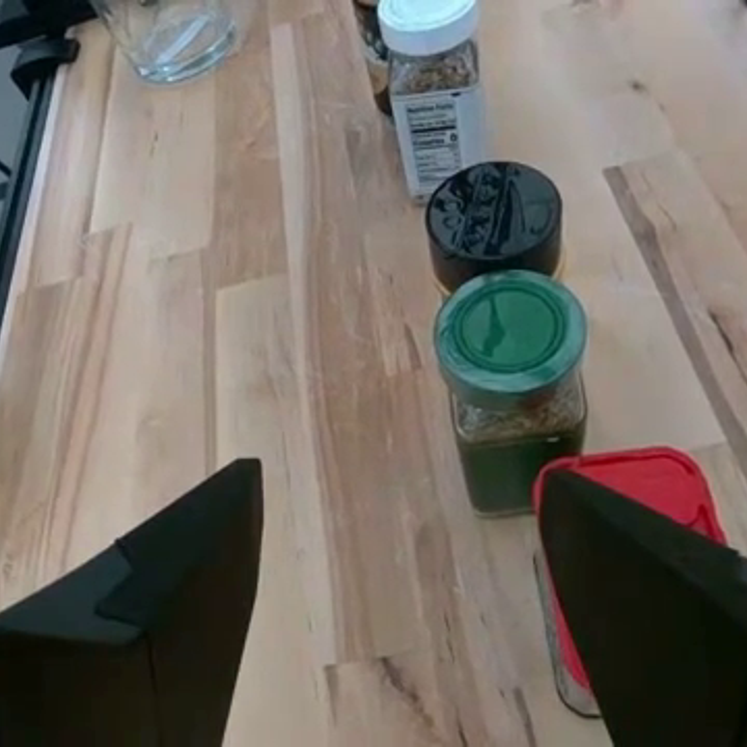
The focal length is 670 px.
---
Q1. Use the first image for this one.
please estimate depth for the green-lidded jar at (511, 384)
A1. Measured from the camera, the green-lidded jar at (511, 384) is 19.2 cm away.

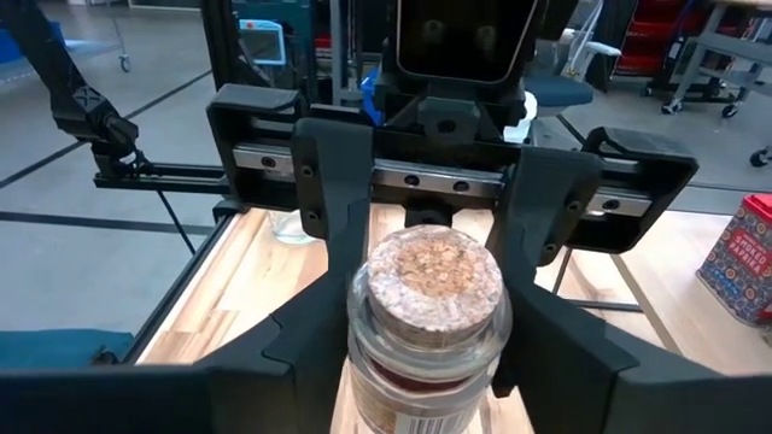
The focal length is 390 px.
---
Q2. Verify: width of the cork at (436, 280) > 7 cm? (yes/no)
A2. No.

